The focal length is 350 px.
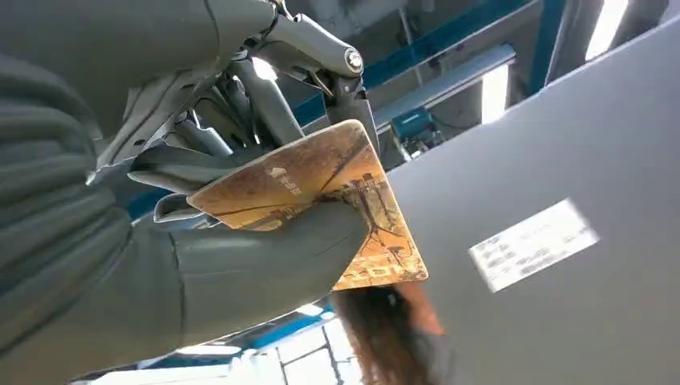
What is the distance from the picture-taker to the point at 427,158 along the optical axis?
23.0 cm
